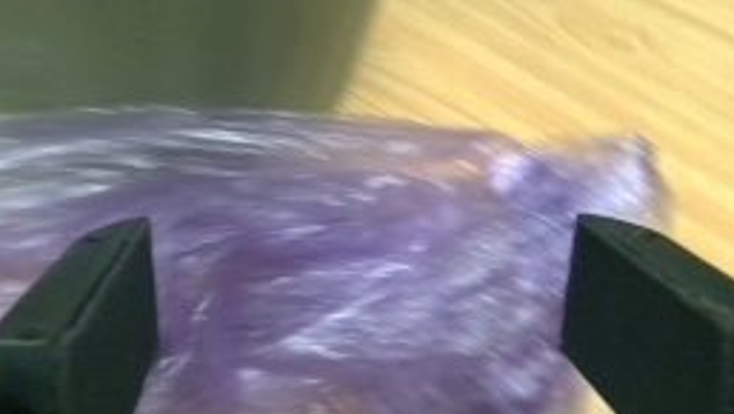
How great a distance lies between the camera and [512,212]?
0.517ft

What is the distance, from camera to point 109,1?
0.091 m

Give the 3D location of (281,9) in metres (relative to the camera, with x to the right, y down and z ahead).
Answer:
(-0.016, -0.036, 0.114)

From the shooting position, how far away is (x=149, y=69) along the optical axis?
0.108 metres

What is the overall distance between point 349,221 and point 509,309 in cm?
3.9

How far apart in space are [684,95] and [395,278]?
0.446 feet

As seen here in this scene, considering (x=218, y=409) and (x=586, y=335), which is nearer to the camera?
(x=586, y=335)

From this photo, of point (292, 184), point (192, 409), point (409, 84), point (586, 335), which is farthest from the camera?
point (409, 84)

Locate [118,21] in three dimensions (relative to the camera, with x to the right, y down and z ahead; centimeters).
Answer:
(-4.0, -3.0, 9.6)

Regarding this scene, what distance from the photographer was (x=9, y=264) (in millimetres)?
111

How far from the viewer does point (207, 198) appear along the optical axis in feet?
0.443

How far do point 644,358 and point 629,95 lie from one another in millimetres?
145

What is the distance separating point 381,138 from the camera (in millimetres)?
165

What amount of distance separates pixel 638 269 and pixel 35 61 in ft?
0.317

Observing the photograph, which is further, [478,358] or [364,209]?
[364,209]

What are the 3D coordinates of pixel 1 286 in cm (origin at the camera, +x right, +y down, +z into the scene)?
(-6.7, 1.5, 10.7)

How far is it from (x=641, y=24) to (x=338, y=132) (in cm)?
13.8

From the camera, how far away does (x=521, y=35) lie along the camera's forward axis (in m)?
0.218

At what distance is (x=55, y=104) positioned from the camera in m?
0.108

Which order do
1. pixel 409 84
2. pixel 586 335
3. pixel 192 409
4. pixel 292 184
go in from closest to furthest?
pixel 586 335 < pixel 192 409 < pixel 292 184 < pixel 409 84

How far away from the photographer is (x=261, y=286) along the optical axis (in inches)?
4.88

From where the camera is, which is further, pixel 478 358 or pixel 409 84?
pixel 409 84

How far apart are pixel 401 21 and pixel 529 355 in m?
0.126
